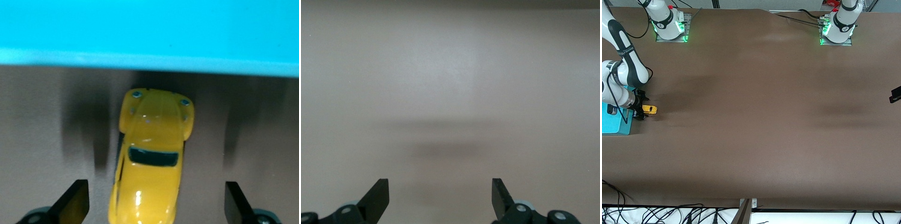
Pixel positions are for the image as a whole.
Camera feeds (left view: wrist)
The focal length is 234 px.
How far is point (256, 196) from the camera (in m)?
0.190
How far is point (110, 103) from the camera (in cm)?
16.6
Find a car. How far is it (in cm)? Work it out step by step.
Position in the image: (150, 164)
Edges: (117, 162), (181, 170)
Span in pixels = √((181 − 117)² + (170 − 162)²) = 64 px
Physical span ≈ 3.8 cm
Depth = focal length × physical span / span in pixels = 234 × 3.8 / 64 = 13.9 cm
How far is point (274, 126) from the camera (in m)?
0.183
